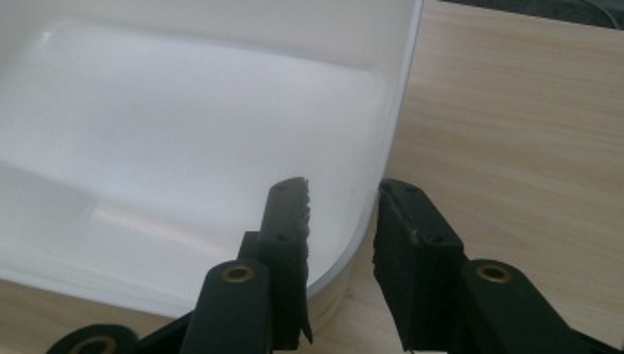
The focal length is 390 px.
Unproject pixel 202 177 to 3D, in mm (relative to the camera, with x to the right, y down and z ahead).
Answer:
(-64, 1, 228)

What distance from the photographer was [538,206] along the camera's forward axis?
20.9cm

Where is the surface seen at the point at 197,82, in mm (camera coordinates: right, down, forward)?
(-78, -64, 267)

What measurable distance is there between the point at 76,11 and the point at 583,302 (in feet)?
1.238

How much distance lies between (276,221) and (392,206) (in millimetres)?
27

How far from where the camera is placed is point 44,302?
19.4 centimetres

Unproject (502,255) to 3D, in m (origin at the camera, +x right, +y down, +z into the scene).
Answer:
(0.095, 0.039, 0.196)

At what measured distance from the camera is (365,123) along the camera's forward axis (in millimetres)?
240

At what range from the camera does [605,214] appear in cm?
20.5

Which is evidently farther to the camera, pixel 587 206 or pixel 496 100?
pixel 496 100

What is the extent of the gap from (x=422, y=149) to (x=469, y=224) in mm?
52

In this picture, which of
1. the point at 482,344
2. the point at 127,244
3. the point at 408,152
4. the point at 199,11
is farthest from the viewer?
the point at 199,11

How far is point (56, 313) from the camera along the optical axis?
7.52 inches

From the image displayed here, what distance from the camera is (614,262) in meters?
0.192

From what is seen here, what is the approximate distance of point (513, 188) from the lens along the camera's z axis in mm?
215

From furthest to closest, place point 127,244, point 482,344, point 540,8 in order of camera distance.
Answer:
point 540,8 → point 127,244 → point 482,344

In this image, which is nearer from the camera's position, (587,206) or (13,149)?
(587,206)

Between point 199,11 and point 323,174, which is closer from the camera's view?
point 323,174

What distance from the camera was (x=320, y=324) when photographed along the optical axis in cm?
18.2

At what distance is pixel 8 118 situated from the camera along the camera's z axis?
0.258 m

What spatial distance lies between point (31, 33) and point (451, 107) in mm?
306

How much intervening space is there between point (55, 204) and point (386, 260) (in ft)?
0.688

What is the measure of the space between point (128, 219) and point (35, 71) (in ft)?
0.502
